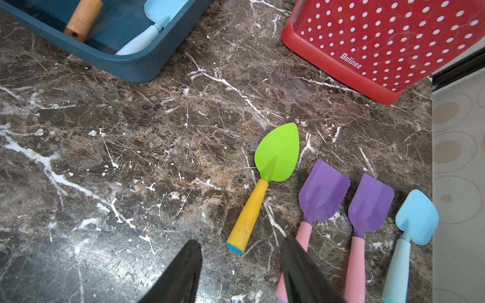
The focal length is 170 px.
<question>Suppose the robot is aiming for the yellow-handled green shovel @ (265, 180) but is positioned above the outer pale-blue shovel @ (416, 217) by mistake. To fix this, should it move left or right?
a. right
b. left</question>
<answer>b</answer>
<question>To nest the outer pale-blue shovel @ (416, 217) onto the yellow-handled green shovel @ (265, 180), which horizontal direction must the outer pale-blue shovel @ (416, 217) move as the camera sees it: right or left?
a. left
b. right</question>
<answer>a</answer>
